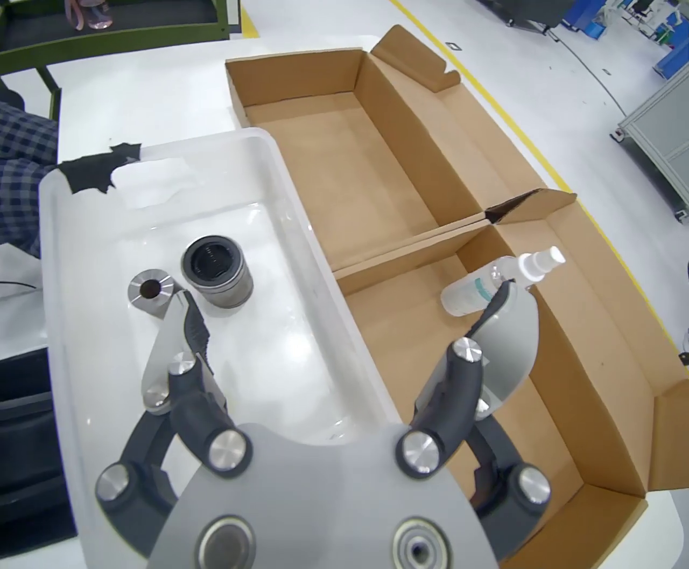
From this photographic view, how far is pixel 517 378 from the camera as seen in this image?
8.1cm

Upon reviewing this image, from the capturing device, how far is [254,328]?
0.273m

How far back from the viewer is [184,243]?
0.965ft

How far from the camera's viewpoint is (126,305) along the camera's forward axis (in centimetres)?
26.0

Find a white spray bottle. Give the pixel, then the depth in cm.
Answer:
(484, 283), 24.0 cm

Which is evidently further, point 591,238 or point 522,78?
point 522,78

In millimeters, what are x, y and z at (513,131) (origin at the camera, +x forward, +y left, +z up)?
(1623, -1202, 965)

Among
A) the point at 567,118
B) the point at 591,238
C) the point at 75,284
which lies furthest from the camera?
the point at 567,118

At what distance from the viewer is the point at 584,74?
8.334 feet

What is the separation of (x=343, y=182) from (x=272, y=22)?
2038mm

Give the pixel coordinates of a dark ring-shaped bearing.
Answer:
[217,271]

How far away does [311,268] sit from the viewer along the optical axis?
0.226 meters

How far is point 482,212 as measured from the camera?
0.289 metres

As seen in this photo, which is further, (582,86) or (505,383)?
(582,86)

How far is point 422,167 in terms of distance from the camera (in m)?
0.350

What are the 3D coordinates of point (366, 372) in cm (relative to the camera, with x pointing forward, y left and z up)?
(17.9, -2.3, -6.7)

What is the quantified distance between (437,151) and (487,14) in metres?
3.873

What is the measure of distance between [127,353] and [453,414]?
29.0 centimetres

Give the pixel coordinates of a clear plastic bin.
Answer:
(301, 215)

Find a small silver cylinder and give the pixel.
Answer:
(150, 292)

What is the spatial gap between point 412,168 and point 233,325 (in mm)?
316
